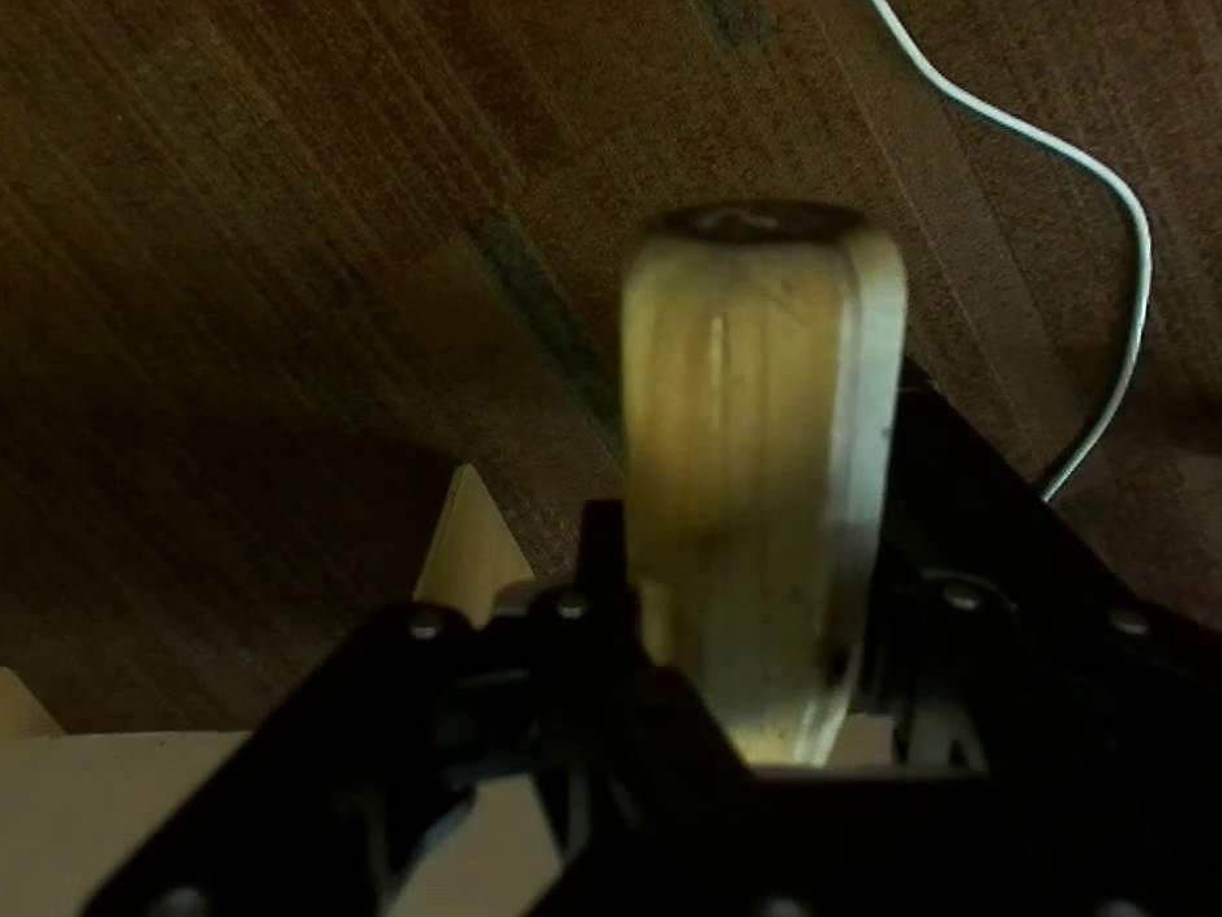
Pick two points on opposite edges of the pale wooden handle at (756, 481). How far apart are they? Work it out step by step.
Actual span ≈ 3.5 cm
Opposite edges: (625, 471), (884, 492)
Span in the image = √((884 − 625)² + (492 − 471)²) = 260 px
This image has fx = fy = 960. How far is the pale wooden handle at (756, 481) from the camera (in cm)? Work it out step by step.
Distance from the camera = focal length × actual span ÷ span in the image = 960 × 3.5 ÷ 260 = 12.9 cm
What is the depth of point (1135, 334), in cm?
101.6
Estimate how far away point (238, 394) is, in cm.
105.1
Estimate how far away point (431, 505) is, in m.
1.110
